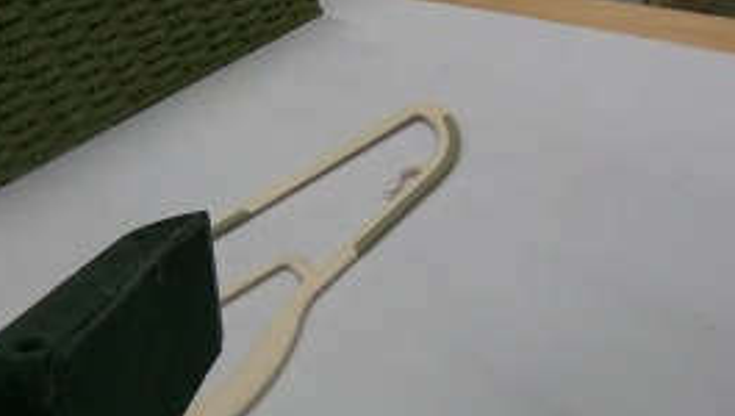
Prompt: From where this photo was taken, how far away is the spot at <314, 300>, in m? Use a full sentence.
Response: From the lens, the spot at <314, 300> is about 0.284 m away.

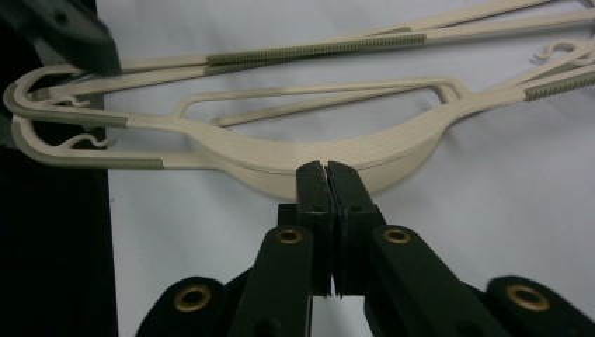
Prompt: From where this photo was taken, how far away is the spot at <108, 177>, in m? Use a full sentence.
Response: From the lens, the spot at <108, 177> is about 0.181 m away.

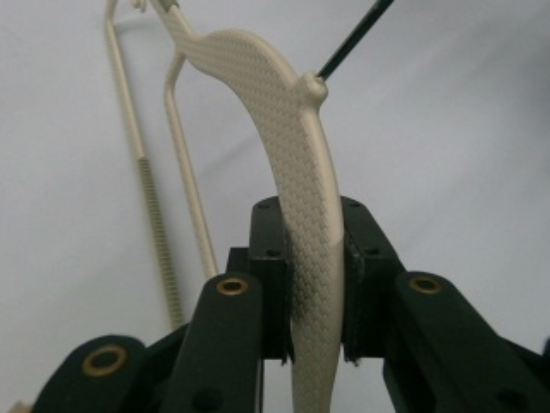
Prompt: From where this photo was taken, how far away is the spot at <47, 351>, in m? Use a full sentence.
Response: From the lens, the spot at <47, 351> is about 0.160 m away.

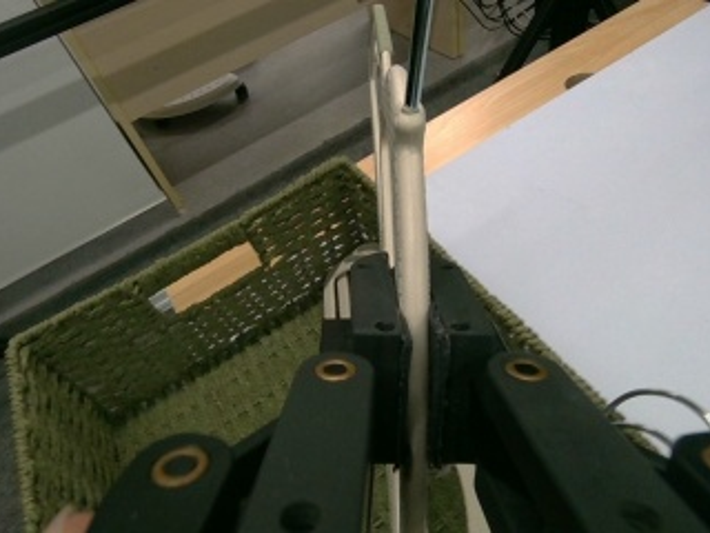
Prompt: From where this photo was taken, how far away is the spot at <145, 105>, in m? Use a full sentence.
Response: From the lens, the spot at <145, 105> is about 1.321 m away.

